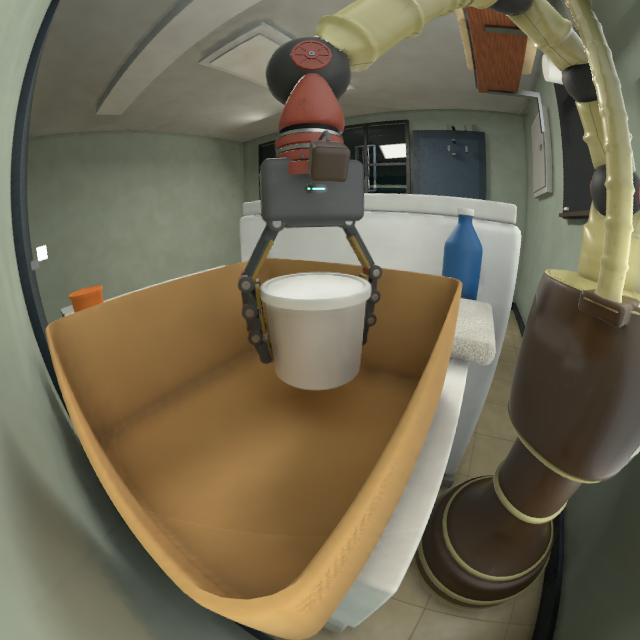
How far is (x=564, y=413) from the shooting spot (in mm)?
316

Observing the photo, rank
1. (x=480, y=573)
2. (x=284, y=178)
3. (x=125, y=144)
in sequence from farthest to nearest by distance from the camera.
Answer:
(x=125, y=144)
(x=480, y=573)
(x=284, y=178)

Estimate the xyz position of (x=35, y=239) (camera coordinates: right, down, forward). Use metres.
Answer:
(-3.566, -1.009, 2.012)

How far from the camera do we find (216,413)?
295 mm

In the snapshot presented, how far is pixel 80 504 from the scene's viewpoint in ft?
0.661

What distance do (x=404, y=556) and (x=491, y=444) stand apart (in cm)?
142.6

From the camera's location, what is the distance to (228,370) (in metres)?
0.385

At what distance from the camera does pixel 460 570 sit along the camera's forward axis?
489 mm

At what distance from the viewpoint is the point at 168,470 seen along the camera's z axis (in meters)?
0.209

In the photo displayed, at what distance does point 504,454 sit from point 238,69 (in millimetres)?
3493

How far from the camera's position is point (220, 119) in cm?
316.8

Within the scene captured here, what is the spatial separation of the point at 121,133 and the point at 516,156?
541.1cm

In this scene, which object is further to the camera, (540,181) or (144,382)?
(540,181)

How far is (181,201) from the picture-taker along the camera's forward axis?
3.859m

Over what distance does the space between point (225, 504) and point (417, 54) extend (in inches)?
119.30

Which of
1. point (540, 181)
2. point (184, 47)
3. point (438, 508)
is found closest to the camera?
point (438, 508)

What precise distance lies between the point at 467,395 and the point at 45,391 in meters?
1.253

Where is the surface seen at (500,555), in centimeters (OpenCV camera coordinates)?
(51.1, 66.7, 45.2)

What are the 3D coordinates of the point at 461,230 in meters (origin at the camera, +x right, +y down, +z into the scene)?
(0.333, -0.211, 0.567)

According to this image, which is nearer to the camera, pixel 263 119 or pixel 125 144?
pixel 125 144

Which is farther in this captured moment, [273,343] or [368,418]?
[368,418]

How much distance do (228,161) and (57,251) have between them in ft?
11.174

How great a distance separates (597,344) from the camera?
0.262 meters
